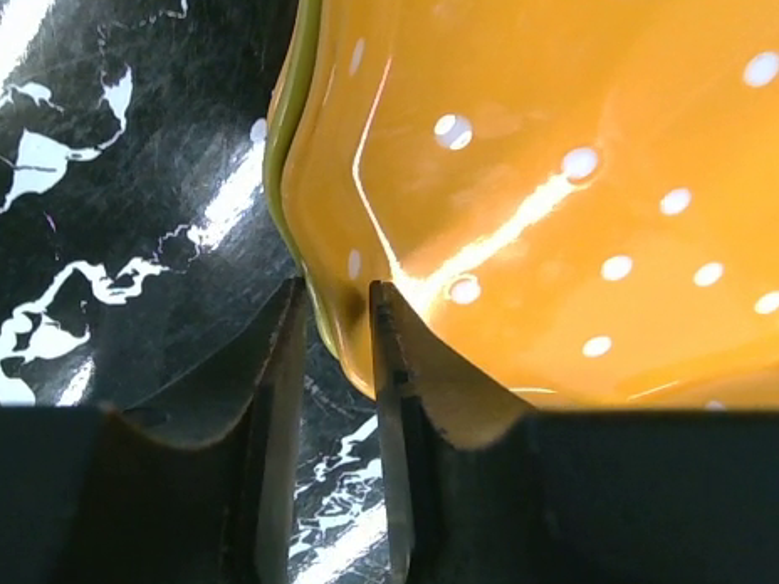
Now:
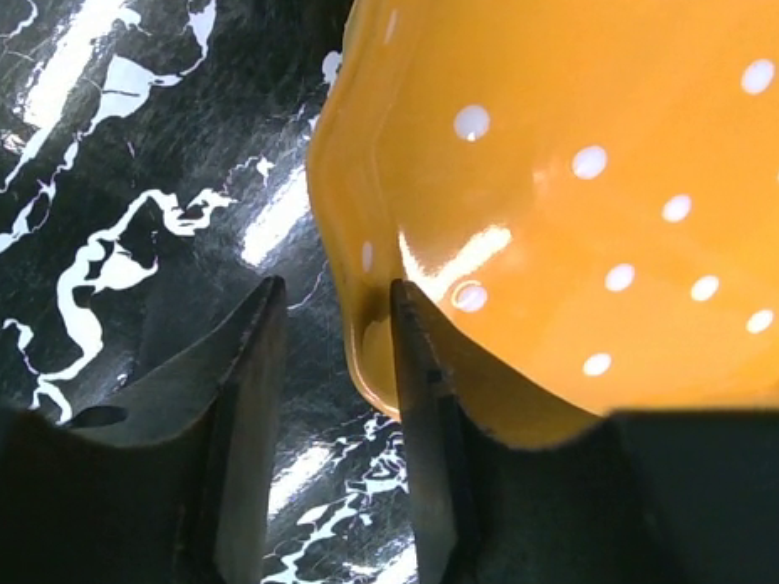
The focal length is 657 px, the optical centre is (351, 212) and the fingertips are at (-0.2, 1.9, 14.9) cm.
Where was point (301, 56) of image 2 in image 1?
[227, 125]
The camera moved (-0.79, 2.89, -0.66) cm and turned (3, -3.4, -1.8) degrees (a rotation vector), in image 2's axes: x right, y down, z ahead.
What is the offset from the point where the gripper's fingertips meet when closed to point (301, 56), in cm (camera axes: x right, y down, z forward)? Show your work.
In image 1: (227, 125)
Lens distortion: small
Corrected for the turn = (227, 125) rotated by (-3, 3.4, 1.8) degrees = (270, 157)
Disparity in y = 157 - 56 = 101 px
Pixels from centre = 157 - 212 = -55 px
Depth = (focal length * move down - pixels from centre * move ahead) / disparity = (657 * 2.89 - (-55) * (-0.66)) / 101 = (1898.73 - 36.3) / 101 = 1862.43 / 101 = 18.4 cm
Right of the camera = (x - centre x) * depth / focal length = (301 - 351) * 18.4 / 657 = -1.4 cm
Down from the camera = (y - centre y) * depth / focal length = (56 - 212) * 18.4 / 657 = -4.4 cm
From the fingertips = (right, down, depth) - fingertips = (-1.4, -4.4, 18.4) - (-0.2, 1.9, 14.9) = (-1.2, -6.3, 3.5) cm
If I closed now, would that point be between the fingertips? no
